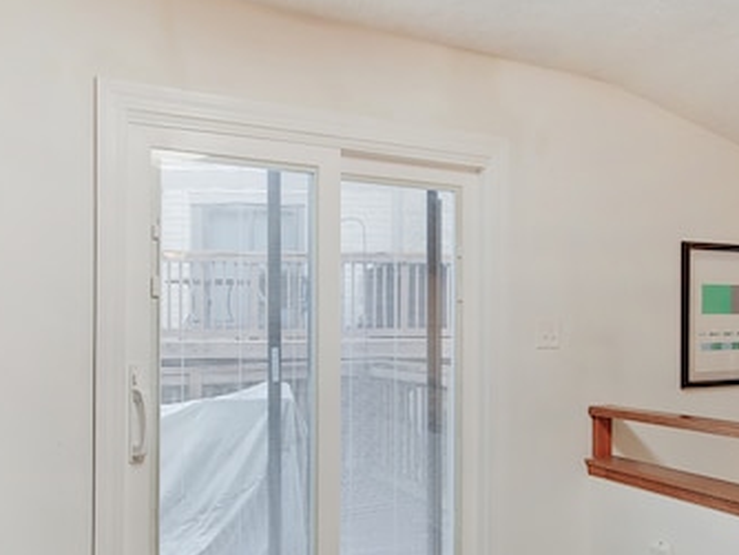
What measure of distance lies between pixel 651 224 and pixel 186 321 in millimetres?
1997

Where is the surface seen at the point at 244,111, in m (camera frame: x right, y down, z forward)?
(-0.39, -0.53, 2.33)

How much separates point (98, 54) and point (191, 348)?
0.92 meters

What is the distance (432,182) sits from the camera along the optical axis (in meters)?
2.69

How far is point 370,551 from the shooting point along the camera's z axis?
2511 millimetres

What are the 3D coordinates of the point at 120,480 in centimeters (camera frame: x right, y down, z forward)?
(-74, 62, 211)

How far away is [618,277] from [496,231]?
64cm

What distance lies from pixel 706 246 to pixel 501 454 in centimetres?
140

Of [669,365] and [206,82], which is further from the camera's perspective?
[669,365]

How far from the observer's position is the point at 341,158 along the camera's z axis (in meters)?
2.52

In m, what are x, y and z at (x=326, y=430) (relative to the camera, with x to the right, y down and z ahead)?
(-0.14, 0.54, 2.39)

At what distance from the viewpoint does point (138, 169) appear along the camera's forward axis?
7.31ft

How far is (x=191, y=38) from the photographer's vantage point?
7.55ft

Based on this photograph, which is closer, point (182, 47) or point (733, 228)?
point (182, 47)

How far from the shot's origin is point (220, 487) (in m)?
2.31

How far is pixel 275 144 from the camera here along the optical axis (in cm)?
239

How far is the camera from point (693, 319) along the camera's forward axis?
3.03 meters

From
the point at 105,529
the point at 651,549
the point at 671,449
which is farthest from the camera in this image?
the point at 671,449

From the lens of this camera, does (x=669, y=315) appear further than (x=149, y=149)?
Yes

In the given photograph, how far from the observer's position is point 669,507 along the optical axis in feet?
7.97

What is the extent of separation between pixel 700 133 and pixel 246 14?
2.06 meters

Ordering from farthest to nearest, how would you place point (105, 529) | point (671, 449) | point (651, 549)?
point (671, 449) > point (651, 549) > point (105, 529)

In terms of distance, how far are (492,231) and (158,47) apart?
51.5 inches
